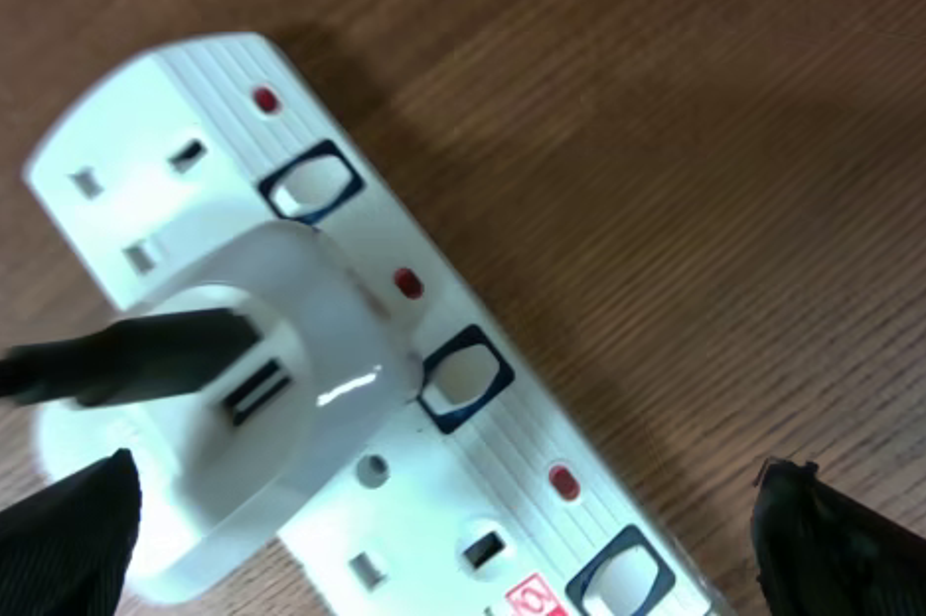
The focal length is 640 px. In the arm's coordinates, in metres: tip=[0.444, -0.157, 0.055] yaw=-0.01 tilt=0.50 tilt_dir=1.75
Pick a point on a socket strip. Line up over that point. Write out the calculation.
Socket strip: at (478, 518)
Going straight down, the gripper lands at: (467, 437)
Offset right in the picture ~ 0.002 m
Offset up in the picture ~ -0.017 m
Picture right, in the arm's axes = (cos(yaw), sin(yaw)) = (cos(-0.01), sin(-0.01)) = (1.000, -0.010)
Picture up, in the arm's axes = (-sin(yaw), cos(yaw)) = (0.010, 1.000)
Move = offset right * picture right + offset up * picture up = 0.002 * (1.000, -0.010) + (-0.017) * (0.010, 1.000) = (0.002, -0.017) m
Goal = tip + move = (0.444, -0.157) + (0.002, -0.017) = (0.446, -0.174) m
Distance to move = sqrt(0.002**2 + (-0.017)**2) = 0.017 m
Lined up to begin with (within 0.02 m)? 0.017 < 0.02, so yes
